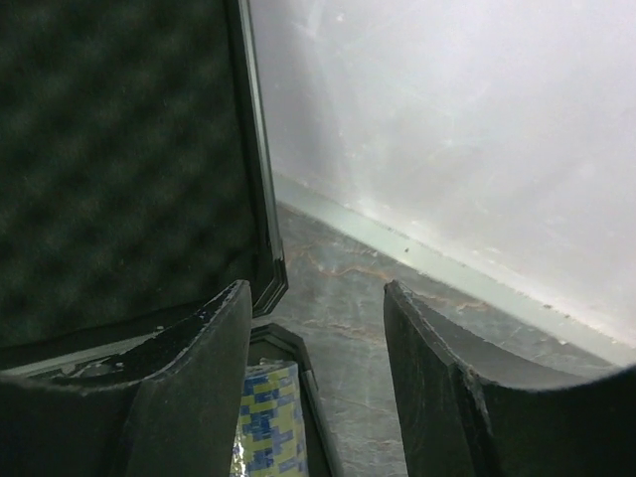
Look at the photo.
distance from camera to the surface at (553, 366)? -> 28.2cm.
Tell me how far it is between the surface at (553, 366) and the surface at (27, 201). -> 31.1cm.
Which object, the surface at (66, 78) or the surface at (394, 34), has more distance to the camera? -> The surface at (394, 34).
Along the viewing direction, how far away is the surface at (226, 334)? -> 10.7cm.
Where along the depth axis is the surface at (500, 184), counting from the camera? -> 24.5cm.
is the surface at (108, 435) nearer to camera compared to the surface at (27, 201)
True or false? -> True.
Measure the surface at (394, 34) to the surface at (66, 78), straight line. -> 14.1cm.
